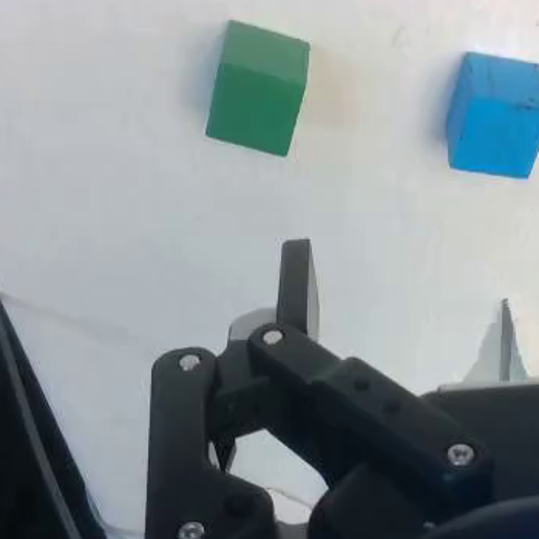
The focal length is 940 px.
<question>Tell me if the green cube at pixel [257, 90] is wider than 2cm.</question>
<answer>yep</answer>
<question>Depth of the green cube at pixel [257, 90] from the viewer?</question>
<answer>52.8cm</answer>
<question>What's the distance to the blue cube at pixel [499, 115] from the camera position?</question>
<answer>53.5cm</answer>
